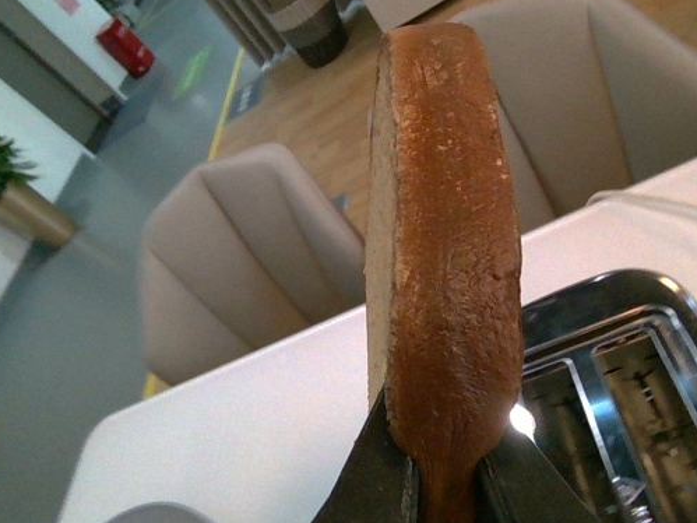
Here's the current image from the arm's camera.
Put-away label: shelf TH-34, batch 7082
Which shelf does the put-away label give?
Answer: The label gives shelf TH-34.
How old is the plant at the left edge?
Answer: Can't tell from the photo
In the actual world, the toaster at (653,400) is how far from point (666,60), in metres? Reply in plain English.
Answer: Roughly 0.476 m in a straight line.
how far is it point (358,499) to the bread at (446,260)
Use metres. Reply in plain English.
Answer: They're about 0.032 m apart.
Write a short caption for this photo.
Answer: A gripper holds a slice of bread above a white table, next to a shiny metal toaster.
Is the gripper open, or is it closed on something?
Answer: Closed on something
